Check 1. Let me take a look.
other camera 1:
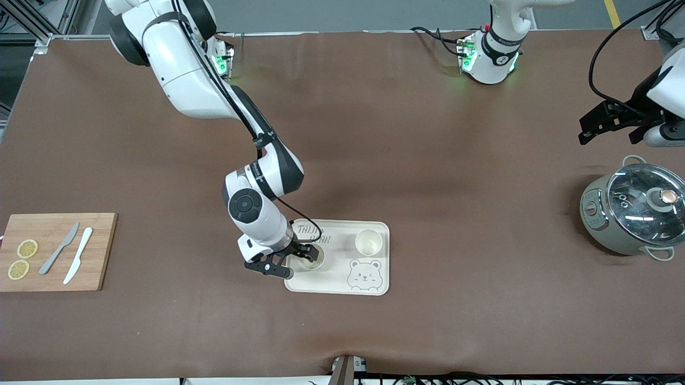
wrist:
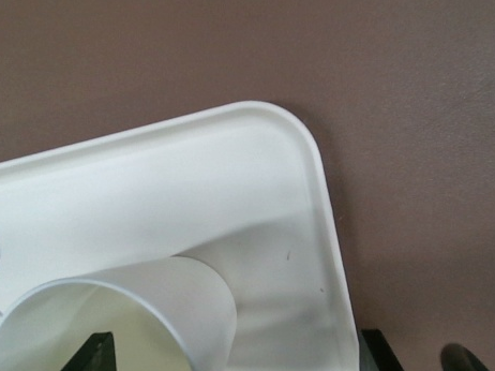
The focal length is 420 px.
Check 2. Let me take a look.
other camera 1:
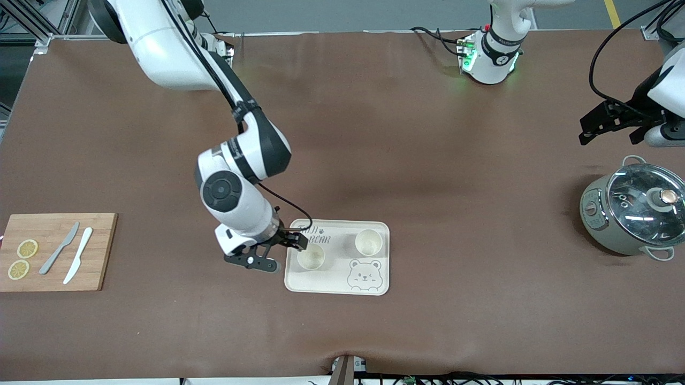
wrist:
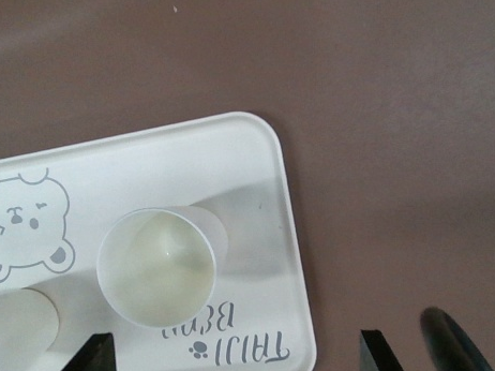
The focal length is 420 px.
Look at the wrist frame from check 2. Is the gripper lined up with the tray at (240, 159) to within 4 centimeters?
No.
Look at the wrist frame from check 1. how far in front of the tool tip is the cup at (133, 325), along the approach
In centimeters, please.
About 4.1 centimeters along the axis.
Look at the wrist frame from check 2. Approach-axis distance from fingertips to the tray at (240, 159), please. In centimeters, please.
It's 17.0 centimeters.
